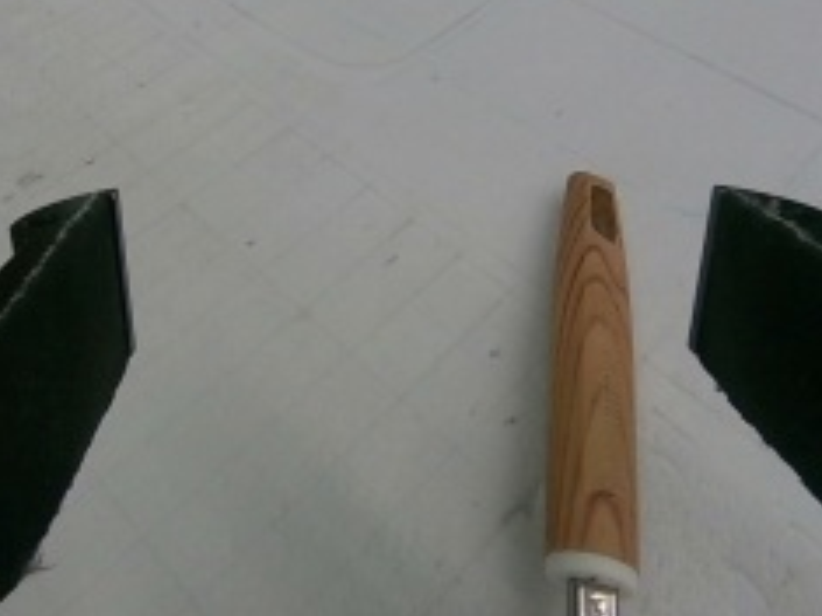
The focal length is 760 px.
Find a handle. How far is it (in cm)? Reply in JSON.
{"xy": [596, 379], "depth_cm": 17.9}
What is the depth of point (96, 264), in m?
0.091
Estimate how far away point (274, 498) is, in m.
0.182
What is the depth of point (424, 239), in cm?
23.0
